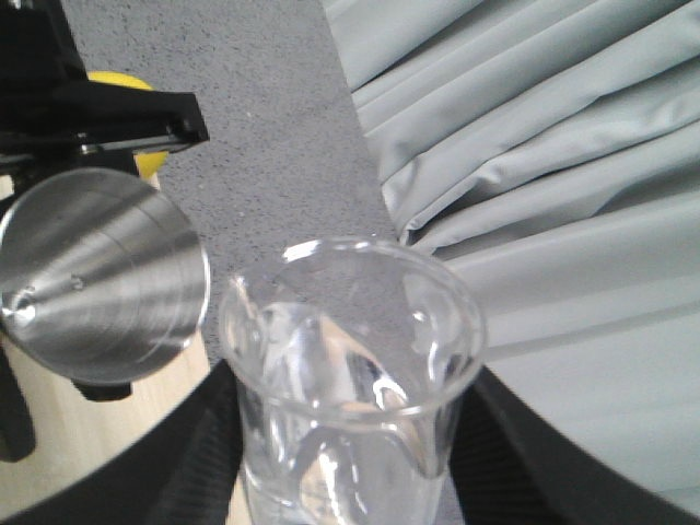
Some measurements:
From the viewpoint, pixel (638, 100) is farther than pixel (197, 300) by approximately 35.4 cm.
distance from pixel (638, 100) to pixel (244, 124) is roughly 35.0 cm
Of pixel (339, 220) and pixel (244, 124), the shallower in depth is pixel (244, 124).
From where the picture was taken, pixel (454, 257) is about 59.9 cm away.
